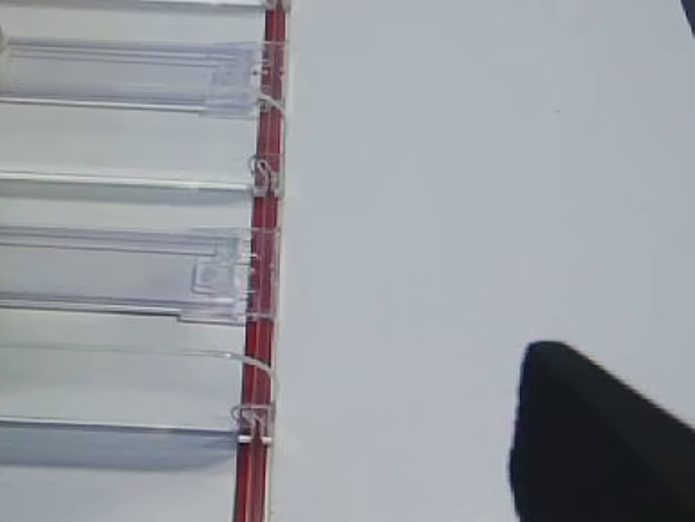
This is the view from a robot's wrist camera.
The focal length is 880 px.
Q: what depth is point x=690, y=37 at
1) 17 inches 2) 28 inches
A: 1
Q: Give the 3D distance separating point x=157, y=293 and point x=372, y=320.
1) 3 inches 2) 5 inches 3) 9 inches
A: 1
Q: Please compute the straight-line distance between point x=49, y=335 and point x=22, y=76.
1) 4 inches 2) 5 inches 3) 8 inches
A: 2
Q: Depth estimate for point x=49, y=335, please.
1) 7 inches 2) 12 inches
A: 2
